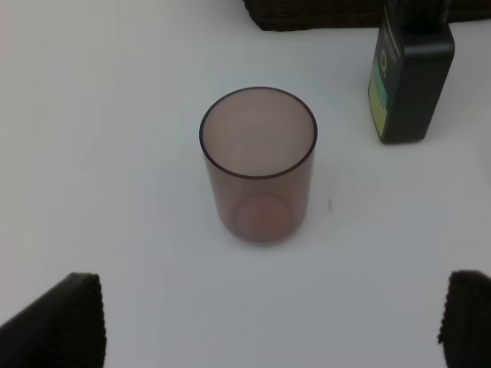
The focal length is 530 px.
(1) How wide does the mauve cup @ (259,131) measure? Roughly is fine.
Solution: approximately 6 centimeters
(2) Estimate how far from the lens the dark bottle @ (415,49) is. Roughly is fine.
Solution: approximately 36 centimeters
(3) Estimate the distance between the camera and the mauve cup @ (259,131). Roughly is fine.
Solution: approximately 36 centimeters
